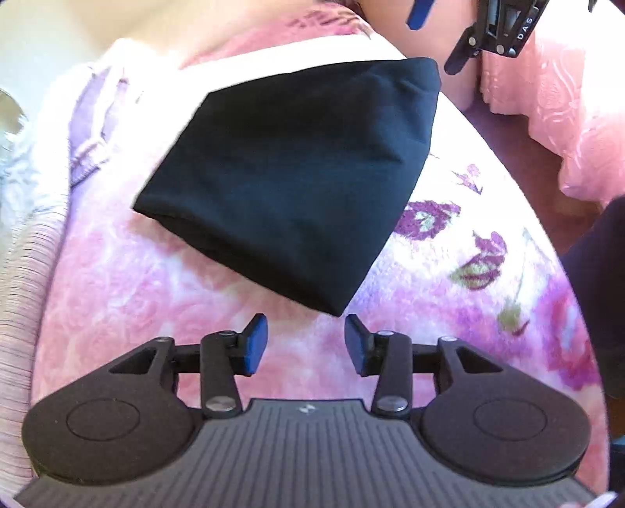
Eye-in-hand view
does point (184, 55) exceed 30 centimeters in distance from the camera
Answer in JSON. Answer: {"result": true}
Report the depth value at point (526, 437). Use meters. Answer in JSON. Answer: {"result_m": 0.041}
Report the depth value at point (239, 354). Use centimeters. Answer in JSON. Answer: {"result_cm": 9.5}
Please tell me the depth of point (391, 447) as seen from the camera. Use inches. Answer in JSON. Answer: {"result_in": 1.9}
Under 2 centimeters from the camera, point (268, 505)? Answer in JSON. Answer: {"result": false}
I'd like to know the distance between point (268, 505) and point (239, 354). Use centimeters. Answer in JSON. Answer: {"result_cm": 6.4}
